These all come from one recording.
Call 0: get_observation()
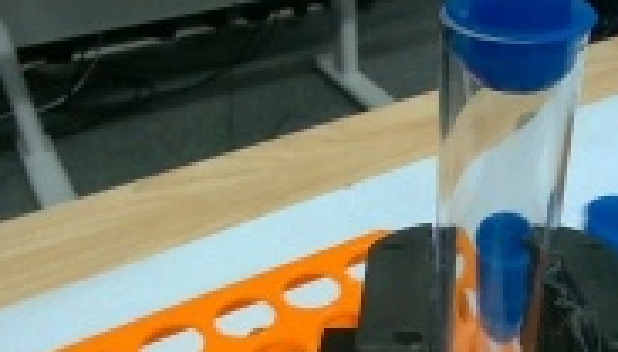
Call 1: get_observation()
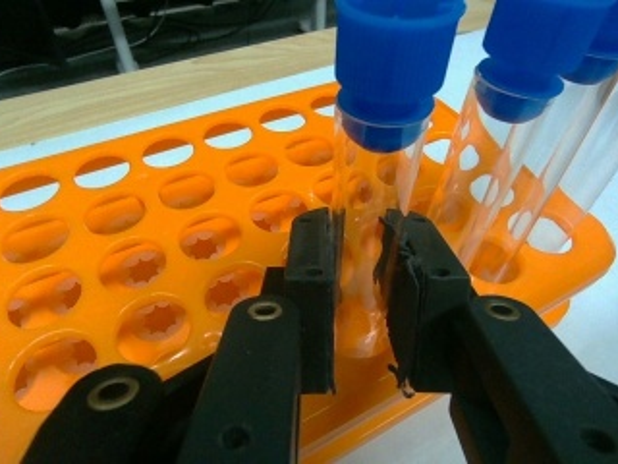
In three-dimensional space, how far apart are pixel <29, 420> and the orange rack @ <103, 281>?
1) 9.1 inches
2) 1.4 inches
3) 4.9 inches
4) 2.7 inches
2
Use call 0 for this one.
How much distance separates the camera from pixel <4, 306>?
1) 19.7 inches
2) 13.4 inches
2
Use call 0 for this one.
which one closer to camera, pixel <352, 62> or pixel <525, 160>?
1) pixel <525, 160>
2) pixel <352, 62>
1
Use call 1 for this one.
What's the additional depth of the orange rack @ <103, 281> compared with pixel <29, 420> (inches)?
0.9 inches
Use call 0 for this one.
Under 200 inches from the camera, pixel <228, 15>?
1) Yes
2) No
1
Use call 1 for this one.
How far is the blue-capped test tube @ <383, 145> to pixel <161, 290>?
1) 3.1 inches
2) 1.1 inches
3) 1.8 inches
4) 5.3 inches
1
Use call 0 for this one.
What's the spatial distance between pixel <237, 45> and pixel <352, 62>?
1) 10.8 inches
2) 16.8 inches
2
